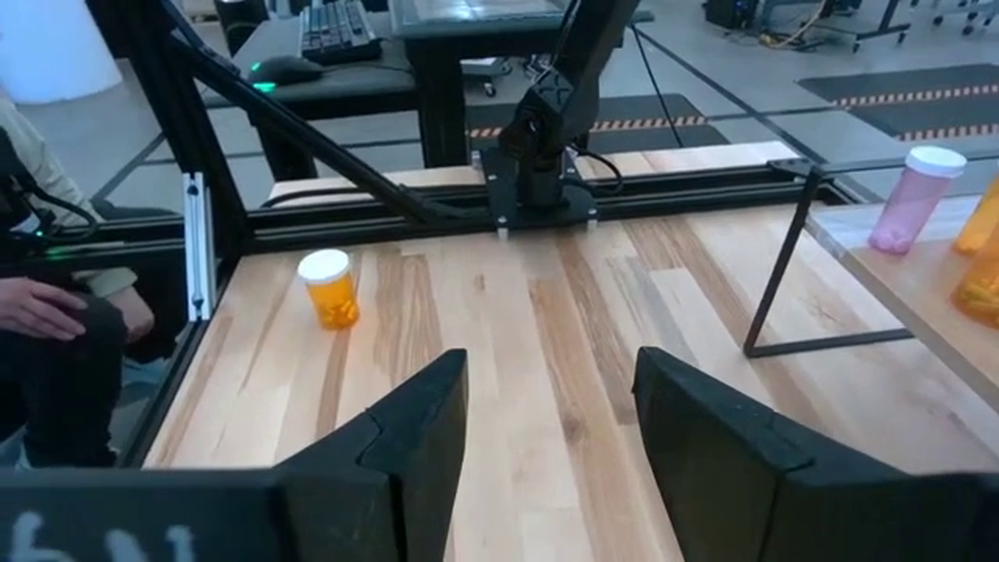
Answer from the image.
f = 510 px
1. Would pulling the large orange bottle at (962, 247) to the right bring it closer to the centre of the photo?
No.
2. Answer true or false: in the wrist camera view, the gripper is to the left of the large orange bottle at (962, 247).
True.
3. Would the pink bottle at (934, 164) be left of centre in a horizontally flipped copy of this image?
Yes.
